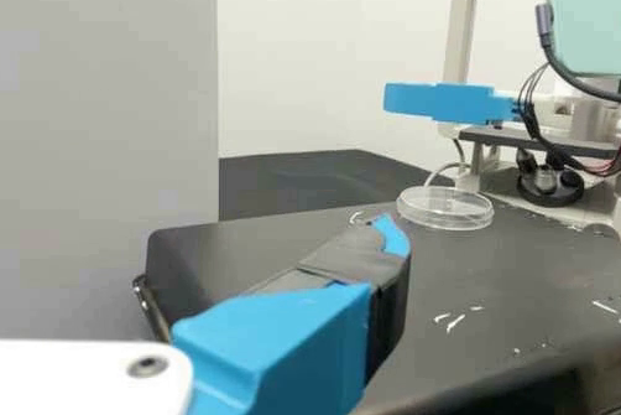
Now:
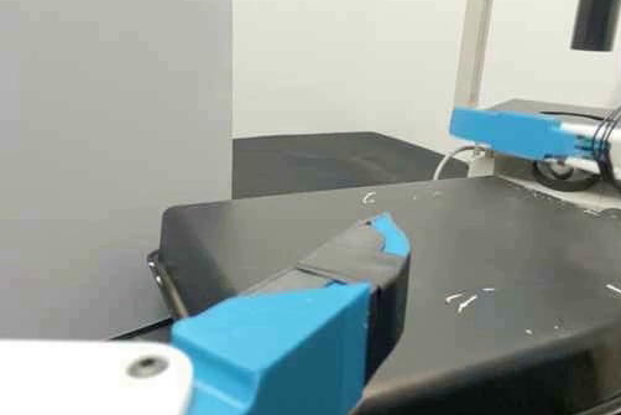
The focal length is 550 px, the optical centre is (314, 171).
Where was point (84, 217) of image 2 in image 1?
[69, 241]
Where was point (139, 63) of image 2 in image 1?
[124, 86]
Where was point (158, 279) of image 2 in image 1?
[144, 304]
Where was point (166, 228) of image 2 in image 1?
[152, 251]
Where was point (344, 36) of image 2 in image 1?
[330, 55]
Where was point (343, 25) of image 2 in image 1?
[328, 44]
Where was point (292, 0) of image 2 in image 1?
[278, 21]
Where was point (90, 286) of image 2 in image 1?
[75, 312]
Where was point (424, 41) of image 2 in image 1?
[409, 60]
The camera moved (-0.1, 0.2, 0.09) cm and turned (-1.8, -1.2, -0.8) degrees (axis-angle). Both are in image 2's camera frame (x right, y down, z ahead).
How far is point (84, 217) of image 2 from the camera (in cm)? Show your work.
Match in image 1: (69, 241)
Lens distortion: small
With the camera's turn undone = (69, 241) rotated by (1.8, 1.2, 0.8) degrees = (83, 220)
Parallax in y = 220 - 217 = 3 px, too small to triangulate
Depth by eye: about 45.5 cm
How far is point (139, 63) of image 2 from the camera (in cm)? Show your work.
Match in image 1: (124, 86)
Lens distortion: small
With the camera's turn undone = (124, 86) rotated by (1.8, 1.2, 0.8) degrees = (137, 66)
Parallax in y = 66 - 63 = 3 px, too small to triangulate
Depth by eye: about 45.5 cm
